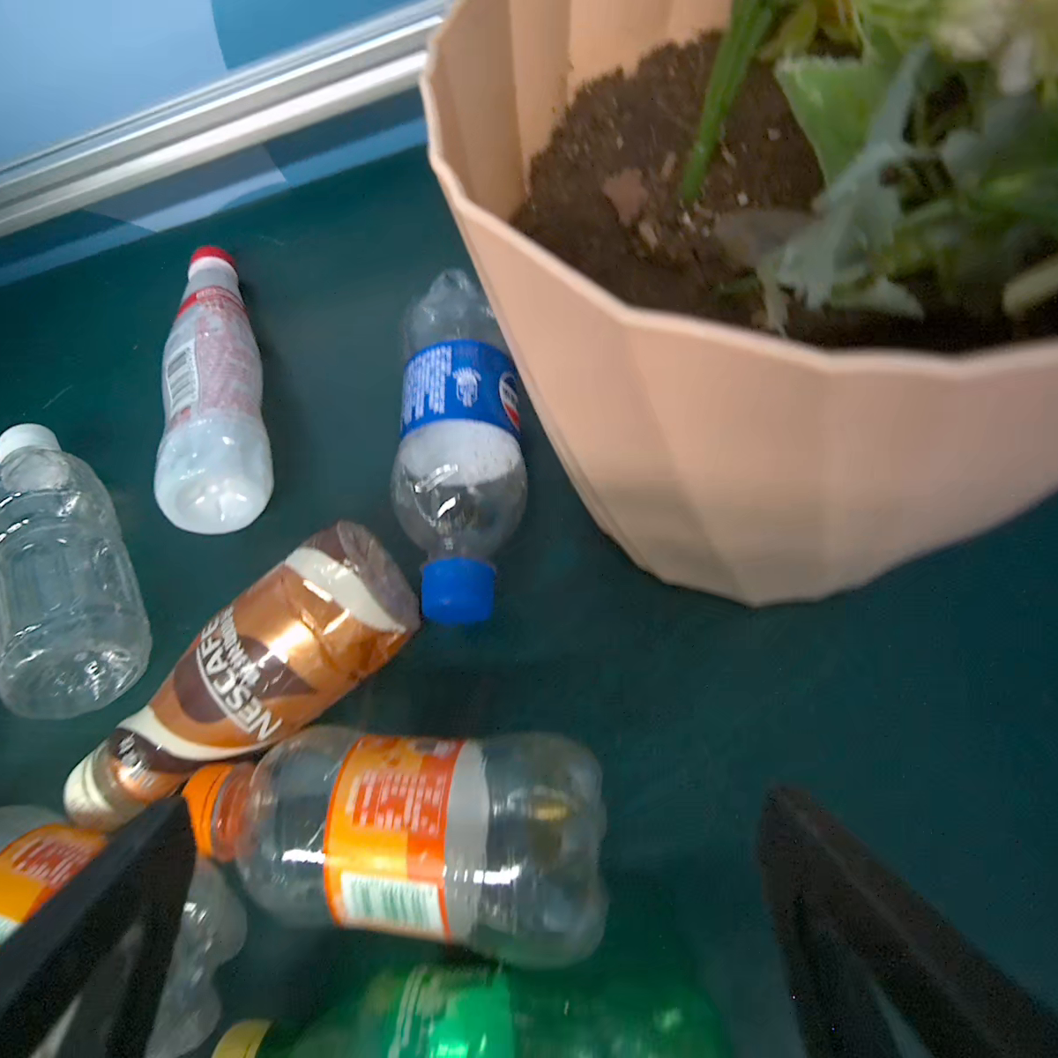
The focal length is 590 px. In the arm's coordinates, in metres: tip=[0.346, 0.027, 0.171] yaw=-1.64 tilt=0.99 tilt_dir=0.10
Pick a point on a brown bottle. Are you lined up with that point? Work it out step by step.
Brown bottle: pixel (312, 629)
Spot straight below the gripper: (532, 833)
Offset right in the picture ≈ -0.079 m
Offset up in the picture ≈ 0.065 m
Picture right, in the arm's axes = (cos(yaw), sin(yaw)) = (cos(-1.64), sin(-1.64)) = (-0.069, -0.998)
Picture up, in the arm's axes = (-sin(yaw), cos(yaw)) = (0.998, -0.069)
Move = offset right * picture right + offset up * picture up = -0.079 * (-0.069, -0.998) + 0.065 * (0.998, -0.069) = (0.070, 0.074) m
Target = tip + move = (0.346, 0.027) + (0.070, 0.074) = (0.416, 0.101) m
Distance to move = sqrt(0.070^2 + 0.074^2) = 0.102 m
Lined up (within 0.02 m)? 0.102 >= 0.02, so no
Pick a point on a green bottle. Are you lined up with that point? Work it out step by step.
Green bottle: pixel (435, 1011)
Spot straight below the gripper: (532, 833)
Offset right in the picture ≈ -0.032 m
Offset up in the picture ≈ -0.042 m
Picture right, in the arm's axes = (cos(yaw), sin(yaw)) = (cos(-1.64), sin(-1.64)) = (-0.069, -0.998)
Picture up, in the arm's axes = (-sin(yaw), cos(yaw)) = (0.998, -0.069)
Move = offset right * picture right + offset up * picture up = -0.032 * (-0.069, -0.998) + (-0.042) * (0.998, -0.069) = (-0.040, 0.035) m
Target = tip + move = (0.346, 0.027) + (-0.040, 0.035) = (0.306, 0.062) m
Distance to move = sqrt((-0.040)^2 + 0.035^2) = 0.053 m
Lined up (within 0.02 m)? 0.053 >= 0.02, so no
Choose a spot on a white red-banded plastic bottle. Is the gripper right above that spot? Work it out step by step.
White red-banded plastic bottle: pixel (212, 453)
Spot straight below the gripper: (532, 833)
Offset right in the picture ≈ -0.141 m
Offset up in the picture ≈ 0.150 m
Picture right, in the arm's axes = (cos(yaw), sin(yaw)) = (cos(-1.64), sin(-1.64)) = (-0.069, -0.998)
Picture up, in the arm's axes = (-sin(yaw), cos(yaw)) = (0.998, -0.069)
Move = offset right * picture right + offset up * picture up = -0.141 * (-0.069, -0.998) + 0.150 * (0.998, -0.069) = (0.159, 0.130) m
Target = tip + move = (0.346, 0.027) + (0.159, 0.130) = (0.505, 0.157) m
Distance to move = sqrt(0.159^2 + 0.130^2) = 0.205 m
Lined up (within 0.02 m)? 0.205 >= 0.02, so no
